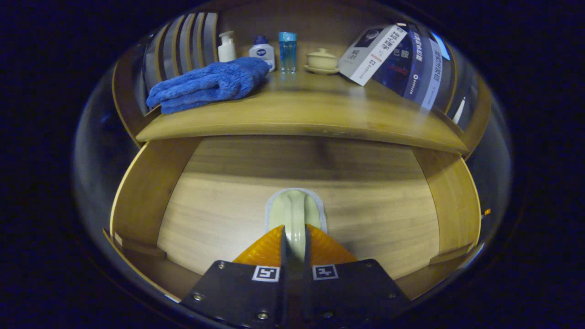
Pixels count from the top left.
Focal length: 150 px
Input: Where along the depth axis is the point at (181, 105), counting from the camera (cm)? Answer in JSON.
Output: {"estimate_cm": 14.5}
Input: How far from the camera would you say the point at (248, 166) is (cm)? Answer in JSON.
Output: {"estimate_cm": 24.8}
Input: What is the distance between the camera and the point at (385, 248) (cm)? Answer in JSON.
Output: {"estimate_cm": 15.0}
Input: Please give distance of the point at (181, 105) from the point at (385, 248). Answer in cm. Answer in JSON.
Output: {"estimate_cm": 36.3}
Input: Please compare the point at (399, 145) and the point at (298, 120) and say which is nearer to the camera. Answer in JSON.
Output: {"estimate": "point at (298, 120)"}
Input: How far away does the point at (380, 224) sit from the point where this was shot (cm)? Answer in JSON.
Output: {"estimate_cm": 17.5}
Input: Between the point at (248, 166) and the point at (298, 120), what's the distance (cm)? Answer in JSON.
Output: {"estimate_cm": 15.4}
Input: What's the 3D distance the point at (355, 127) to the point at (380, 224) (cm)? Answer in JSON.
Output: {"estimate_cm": 15.7}
